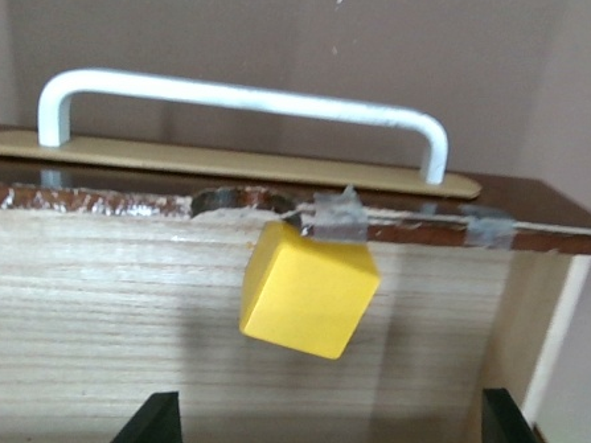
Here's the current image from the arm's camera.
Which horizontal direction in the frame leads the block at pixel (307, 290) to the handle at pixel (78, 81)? Left.
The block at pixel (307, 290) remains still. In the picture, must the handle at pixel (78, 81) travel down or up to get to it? Down.
